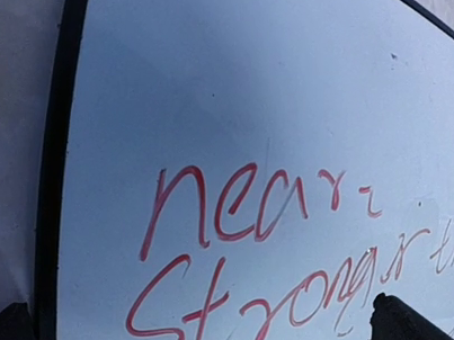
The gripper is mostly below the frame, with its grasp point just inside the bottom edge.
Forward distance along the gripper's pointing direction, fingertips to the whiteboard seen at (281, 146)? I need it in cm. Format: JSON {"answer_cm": 6.2}
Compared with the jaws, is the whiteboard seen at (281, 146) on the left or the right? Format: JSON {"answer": "right"}
